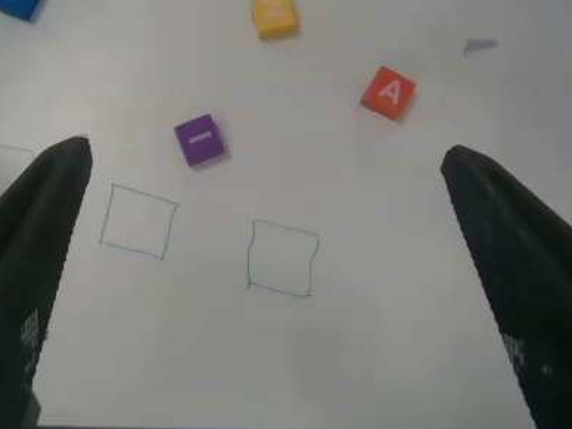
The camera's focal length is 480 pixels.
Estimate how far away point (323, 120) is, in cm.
37.5
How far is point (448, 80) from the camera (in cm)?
38.0
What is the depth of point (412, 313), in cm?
35.1
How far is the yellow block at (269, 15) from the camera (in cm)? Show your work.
Physical span ≈ 3.2 cm
Endpoints: (253, 20), (293, 10)
Apparent span = √((293 − 253)² + (20 − 10)²) = 41 px
Depth = focal length × physical span ÷ apparent span = 480 × 3.2 ÷ 41 = 37.5 cm
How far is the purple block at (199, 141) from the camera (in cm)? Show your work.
Physical span ≈ 3.2 cm
Endpoints: (192, 120), (207, 160)
Apparent span = √((207 − 192)² + (160 − 120)²) = 43 px
Depth = focal length × physical span ÷ apparent span = 480 × 3.2 ÷ 43 = 35.7 cm
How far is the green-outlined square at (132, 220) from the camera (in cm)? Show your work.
Physical span ≈ 5.1 cm
Endpoints: (106, 213), (170, 231)
Apparent span = √((170 − 106)² + (231 − 213)²) = 66 px
Depth = focal length × physical span ÷ apparent span = 480 × 5.1 ÷ 66 = 37.1 cm
